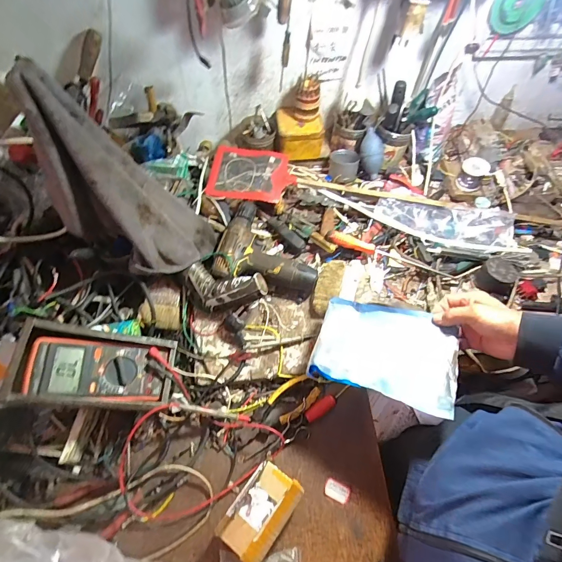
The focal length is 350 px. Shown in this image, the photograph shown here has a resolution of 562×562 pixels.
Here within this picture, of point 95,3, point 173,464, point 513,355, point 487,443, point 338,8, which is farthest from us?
point 338,8

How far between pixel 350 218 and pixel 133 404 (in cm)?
54.5

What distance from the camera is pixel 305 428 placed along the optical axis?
1.845 ft

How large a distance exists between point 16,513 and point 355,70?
1028 mm

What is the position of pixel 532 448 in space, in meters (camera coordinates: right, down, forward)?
(0.256, 0.170, 0.352)

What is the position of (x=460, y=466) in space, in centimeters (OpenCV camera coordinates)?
(19.9, 20.5, 38.4)

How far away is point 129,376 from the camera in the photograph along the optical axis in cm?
52.9

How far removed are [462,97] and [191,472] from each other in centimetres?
105.3

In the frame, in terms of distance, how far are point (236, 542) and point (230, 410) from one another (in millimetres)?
176

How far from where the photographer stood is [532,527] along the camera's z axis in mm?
302

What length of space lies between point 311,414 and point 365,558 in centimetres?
20.4

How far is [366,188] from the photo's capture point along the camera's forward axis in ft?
2.628

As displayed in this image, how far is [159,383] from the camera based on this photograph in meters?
0.538

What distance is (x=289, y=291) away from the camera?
0.668 meters

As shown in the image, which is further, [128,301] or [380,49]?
[380,49]

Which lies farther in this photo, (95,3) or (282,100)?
(282,100)

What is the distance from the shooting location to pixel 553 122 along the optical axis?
0.924 meters

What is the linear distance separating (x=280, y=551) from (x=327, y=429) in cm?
17.6

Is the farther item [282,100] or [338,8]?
[282,100]

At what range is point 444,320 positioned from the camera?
513 mm

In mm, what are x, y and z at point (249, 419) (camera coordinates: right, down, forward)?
(-51, 226, 564)

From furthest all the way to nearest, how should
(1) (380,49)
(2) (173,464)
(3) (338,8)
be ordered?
(1) (380,49) → (3) (338,8) → (2) (173,464)

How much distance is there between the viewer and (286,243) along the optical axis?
2.362 ft
